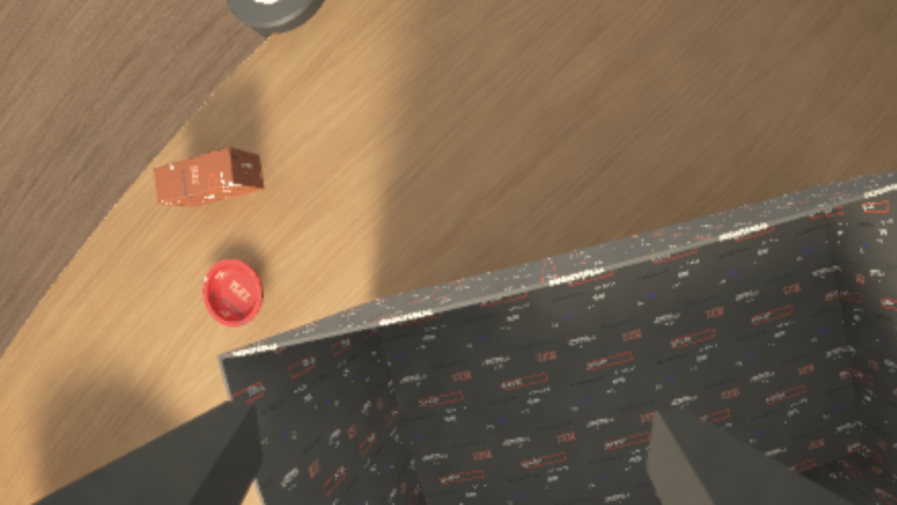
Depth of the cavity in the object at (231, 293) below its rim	1.2 cm
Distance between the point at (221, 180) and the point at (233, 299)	10.4 cm
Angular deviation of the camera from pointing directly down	9 degrees
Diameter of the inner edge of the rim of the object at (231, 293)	4.5 cm
